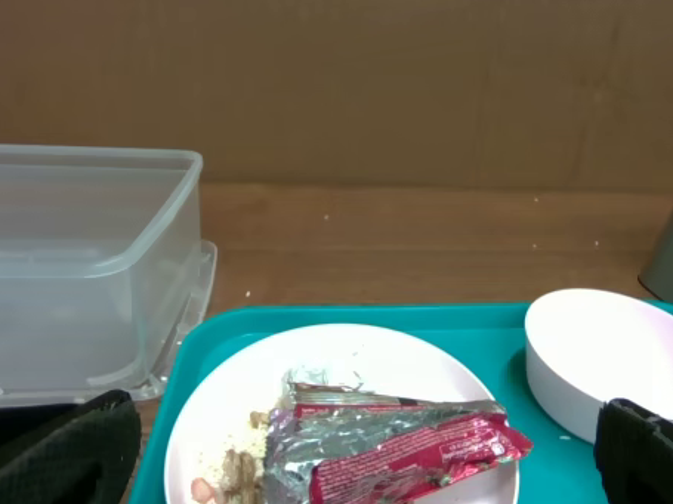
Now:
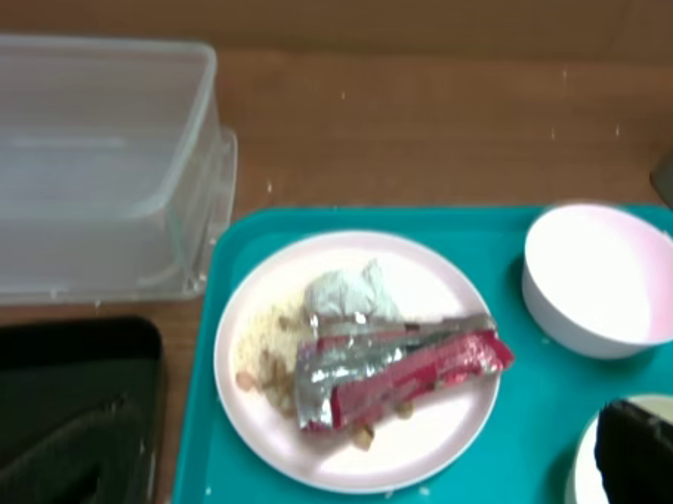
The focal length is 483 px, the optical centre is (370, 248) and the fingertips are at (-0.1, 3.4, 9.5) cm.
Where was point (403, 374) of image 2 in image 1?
[400, 456]
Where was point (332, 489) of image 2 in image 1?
out of view
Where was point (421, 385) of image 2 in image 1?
[423, 477]
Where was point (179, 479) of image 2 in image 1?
out of view
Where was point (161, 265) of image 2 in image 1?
[118, 364]
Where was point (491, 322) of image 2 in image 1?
[499, 408]
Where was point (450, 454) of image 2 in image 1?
out of view
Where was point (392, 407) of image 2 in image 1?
out of view
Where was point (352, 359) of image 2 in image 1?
[337, 436]
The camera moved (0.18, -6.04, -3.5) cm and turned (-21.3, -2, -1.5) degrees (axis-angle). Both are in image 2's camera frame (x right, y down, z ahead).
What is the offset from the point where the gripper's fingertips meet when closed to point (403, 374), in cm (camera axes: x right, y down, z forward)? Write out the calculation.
In image 1: (400, 456)
Lens distortion: small
Corrected for the turn = (400, 456) rotated by (21.3, 2, 1.5) degrees = (411, 266)
Parallax in y = 266 - 374 = -108 px
Pixels from centre = 266 - 248 = 18 px
Depth = (focal length × move down - pixels from centre × move ahead) / parallax = (483 × (-6.04) - 18 × (-3.5)) / (-108) = (-2917.32 - (-63)) / (-108) = -2854.32 / (-108) = 26.4 cm
Right of the camera = (x - centre x) × depth / focal length = (403 - 370) × 26.4 / 483 = 1.8 cm
Down from the camera = (y - centre y) × depth / focal length = (374 - 248) × 26.4 / 483 = 6.9 cm
Offset = (right, down, depth) - fingertips = (1.8, 6.9, 26.4) - (-0.1, 3.4, 9.5) = (1.9, 3.5, 16.9) cm
If I closed now, would that point be between the fingertips? no
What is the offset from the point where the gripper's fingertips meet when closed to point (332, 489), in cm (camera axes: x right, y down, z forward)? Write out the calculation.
In image 1: out of view, so can't triangulate
Depth by eye ≈ 25.8 cm
Right of the camera = (x - centre x) × depth / focal length = (332 - 370) × 25.8 / 483 = -2.0 cm
Down from the camera = (y - centre y) × depth / focal length = (489 - 248) × 25.8 / 483 = 12.9 cm
Offset = (right, down, depth) - fingertips = (-2.0, 12.9, 25.8) - (-0.1, 3.4, 9.5) = (-1.9, 9.5, 16.3) cm
If I closed now, would that point be between the fingertips? no
